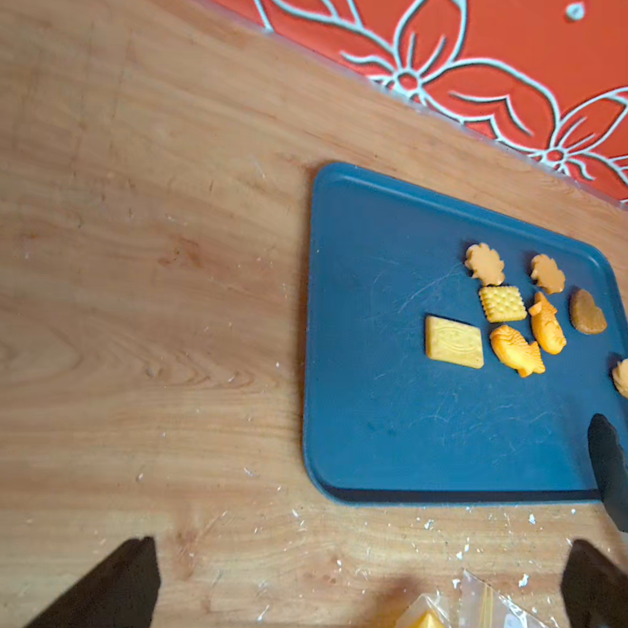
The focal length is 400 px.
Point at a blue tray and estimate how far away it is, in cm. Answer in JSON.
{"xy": [419, 430], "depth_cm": 30.9}
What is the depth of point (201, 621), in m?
0.218
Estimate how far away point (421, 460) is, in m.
0.302
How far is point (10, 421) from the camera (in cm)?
21.3
